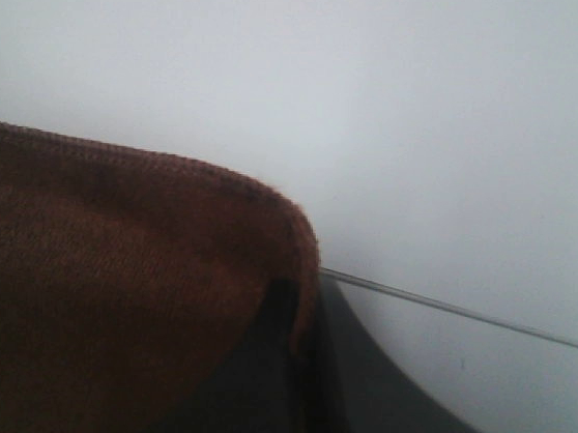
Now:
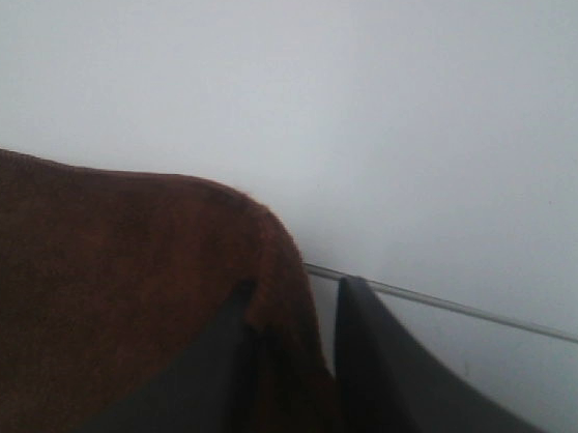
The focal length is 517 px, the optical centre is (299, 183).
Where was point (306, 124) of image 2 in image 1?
[326, 140]
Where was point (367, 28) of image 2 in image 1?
[384, 48]
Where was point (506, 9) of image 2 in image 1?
[513, 31]
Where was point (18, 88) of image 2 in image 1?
[69, 102]
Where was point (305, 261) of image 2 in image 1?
[324, 265]
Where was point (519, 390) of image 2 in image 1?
[508, 382]
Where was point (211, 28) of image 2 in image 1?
[241, 47]
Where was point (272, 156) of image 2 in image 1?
[296, 169]
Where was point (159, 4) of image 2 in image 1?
[193, 23]
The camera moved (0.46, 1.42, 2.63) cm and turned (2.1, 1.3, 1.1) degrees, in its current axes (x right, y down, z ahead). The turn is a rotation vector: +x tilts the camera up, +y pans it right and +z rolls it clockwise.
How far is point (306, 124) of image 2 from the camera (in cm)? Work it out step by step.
In image 1: (326, 140)
Lens distortion: small
Without the rotation = (326, 140) rotated by (-2.1, -1.3, -1.1) degrees = (314, 159)
Shift in y = 159 - 124 = 35 px
Pixels from centre = 159 - 183 = -24 px
Depth = (focal length * move down - pixels from centre * move ahead) / shift = (517 * 1.42 - (-24) * 2.63) / 35 = (734.14 - (-63.12)) / 35 = 797.26 / 35 = 22.8 cm
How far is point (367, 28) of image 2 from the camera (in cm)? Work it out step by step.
In image 1: (384, 48)
Lens distortion: small
Without the rotation = (384, 48) rotated by (-2.1, -1.3, -1.1) degrees = (369, 67)
Shift in y = 67 - 28 = 39 px
Pixels from centre = 67 - 183 = -116 px
Depth = (focal length * move down - pixels from centre * move ahead) / shift = (517 * 1.42 - (-116) * 2.63) / 39 = (734.14 - (-305.08)) / 39 = 1039.22 / 39 = 26.6 cm
